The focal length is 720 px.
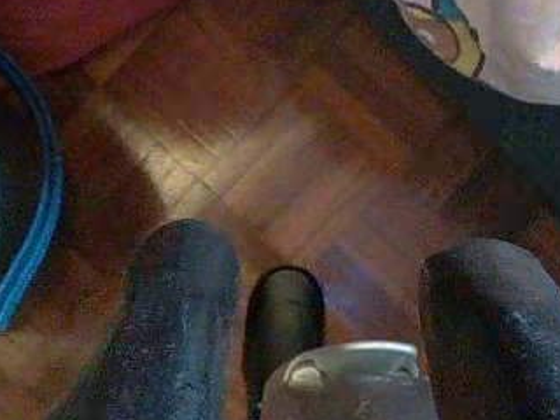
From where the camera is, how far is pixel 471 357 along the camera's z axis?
0.082m

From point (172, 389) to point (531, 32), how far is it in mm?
254

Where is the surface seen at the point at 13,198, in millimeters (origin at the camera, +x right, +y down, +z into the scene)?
(-149, -6, 393)

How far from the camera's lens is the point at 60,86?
0.638 meters

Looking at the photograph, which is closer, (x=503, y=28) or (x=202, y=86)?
(x=503, y=28)

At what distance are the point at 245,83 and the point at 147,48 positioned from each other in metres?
0.093

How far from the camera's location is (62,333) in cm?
64.1

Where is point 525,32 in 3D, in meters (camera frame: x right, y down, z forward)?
(0.096, -0.070, 0.280)

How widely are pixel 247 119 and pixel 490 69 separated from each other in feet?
1.091

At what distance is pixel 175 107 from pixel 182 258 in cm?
57.2

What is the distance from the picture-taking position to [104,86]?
0.643m

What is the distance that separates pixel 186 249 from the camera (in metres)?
0.092

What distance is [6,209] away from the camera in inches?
14.84

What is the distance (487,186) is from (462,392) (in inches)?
23.06

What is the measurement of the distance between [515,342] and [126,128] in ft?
1.972

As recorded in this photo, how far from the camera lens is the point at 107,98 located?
2.112 feet

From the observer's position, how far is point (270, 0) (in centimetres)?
64.5

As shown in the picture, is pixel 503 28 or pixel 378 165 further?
pixel 378 165

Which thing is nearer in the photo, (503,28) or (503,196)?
(503,28)

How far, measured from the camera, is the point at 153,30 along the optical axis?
0.640 m

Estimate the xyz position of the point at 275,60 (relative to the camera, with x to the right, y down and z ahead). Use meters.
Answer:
(-0.005, -0.135, 0.646)
